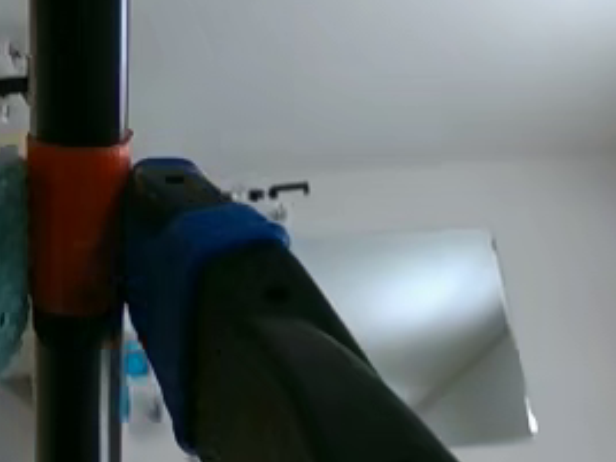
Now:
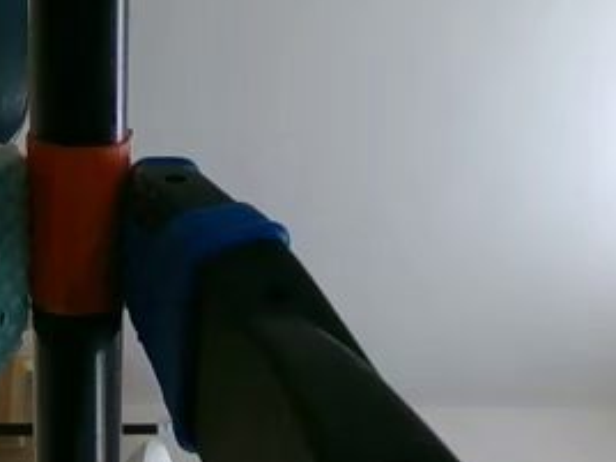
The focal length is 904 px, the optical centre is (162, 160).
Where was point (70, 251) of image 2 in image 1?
moved
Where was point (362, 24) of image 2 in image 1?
out of view
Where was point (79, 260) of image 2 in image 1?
moved
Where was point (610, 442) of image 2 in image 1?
[525, 191]
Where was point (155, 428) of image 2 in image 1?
hidden
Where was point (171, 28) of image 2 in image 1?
out of view
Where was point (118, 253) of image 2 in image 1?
on the gripper
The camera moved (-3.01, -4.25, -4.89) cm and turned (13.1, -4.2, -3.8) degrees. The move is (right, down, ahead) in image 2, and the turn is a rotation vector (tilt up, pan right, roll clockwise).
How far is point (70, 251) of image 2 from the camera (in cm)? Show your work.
Match in image 1: it moved, so can't triangulate
Estimated depth ≈ 12.0 cm
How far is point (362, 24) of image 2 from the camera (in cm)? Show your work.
Match in image 1: out of view, so can't triangulate
Estimated depth ≈ 157.8 cm
